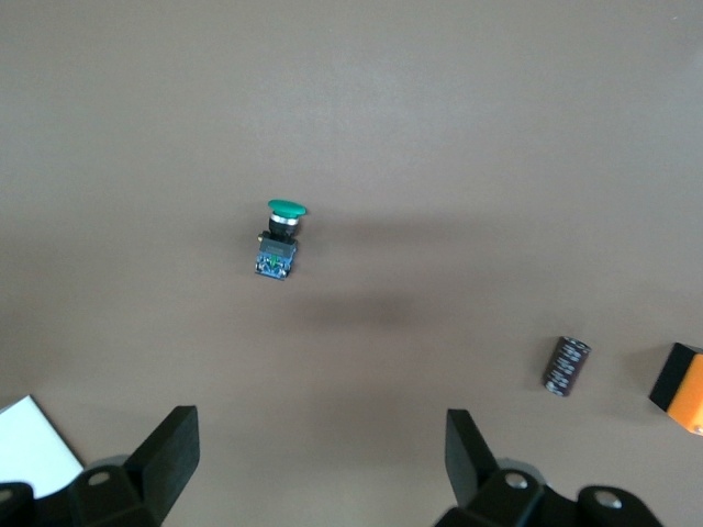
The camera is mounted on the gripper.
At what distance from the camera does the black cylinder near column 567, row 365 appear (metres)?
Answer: 0.465 metres
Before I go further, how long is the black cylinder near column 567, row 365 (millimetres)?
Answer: 66 millimetres
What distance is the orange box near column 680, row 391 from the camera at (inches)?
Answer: 18.1 inches
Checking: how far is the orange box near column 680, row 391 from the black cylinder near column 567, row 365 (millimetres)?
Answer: 126 millimetres
